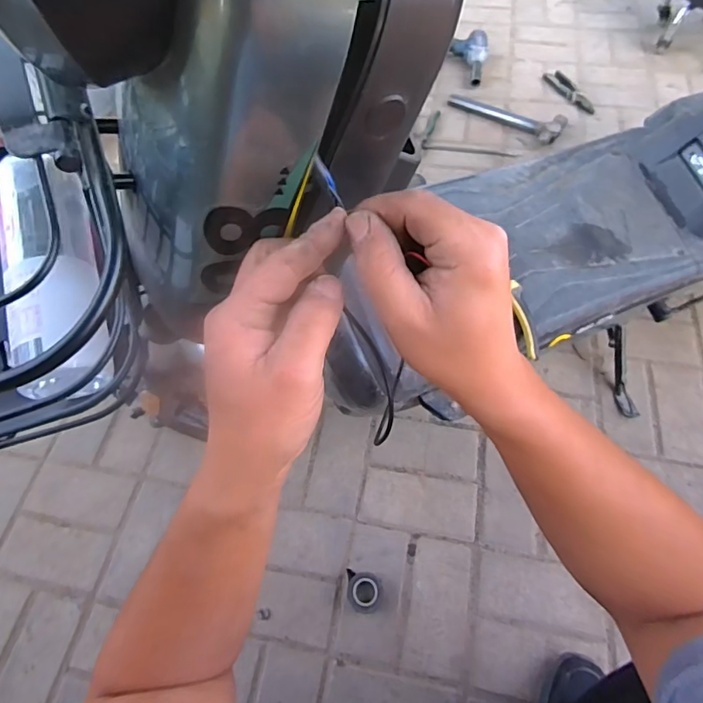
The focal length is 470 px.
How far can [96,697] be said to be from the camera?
30.9 centimetres

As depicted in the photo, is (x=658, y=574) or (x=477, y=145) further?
(x=477, y=145)

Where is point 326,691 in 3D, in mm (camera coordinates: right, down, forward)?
(-36, 492, 678)

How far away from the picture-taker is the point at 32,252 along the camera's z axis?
0.33m

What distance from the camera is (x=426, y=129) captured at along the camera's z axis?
4.176 ft

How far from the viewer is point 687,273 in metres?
0.65

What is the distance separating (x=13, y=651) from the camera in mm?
724

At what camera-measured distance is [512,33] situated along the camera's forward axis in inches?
55.89

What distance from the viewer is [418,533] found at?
0.78 m

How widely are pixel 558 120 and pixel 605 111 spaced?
0.13 metres

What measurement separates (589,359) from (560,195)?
0.38 m

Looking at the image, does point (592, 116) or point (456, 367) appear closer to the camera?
point (456, 367)

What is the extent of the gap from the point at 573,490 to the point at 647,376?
0.75m

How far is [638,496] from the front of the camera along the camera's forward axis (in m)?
0.28

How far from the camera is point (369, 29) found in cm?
17.9

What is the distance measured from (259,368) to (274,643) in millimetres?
673

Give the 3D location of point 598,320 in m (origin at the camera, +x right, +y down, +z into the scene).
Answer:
(0.353, -0.045, 0.672)

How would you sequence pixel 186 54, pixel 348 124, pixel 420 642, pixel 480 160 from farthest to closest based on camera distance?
pixel 480 160 > pixel 420 642 > pixel 348 124 > pixel 186 54

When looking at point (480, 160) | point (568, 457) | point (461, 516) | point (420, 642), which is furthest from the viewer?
point (480, 160)

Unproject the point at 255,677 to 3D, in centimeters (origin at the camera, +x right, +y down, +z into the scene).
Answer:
(-14.1, 48.1, 69.4)

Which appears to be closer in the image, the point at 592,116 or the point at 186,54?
the point at 186,54

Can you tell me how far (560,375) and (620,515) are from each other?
66.7 centimetres
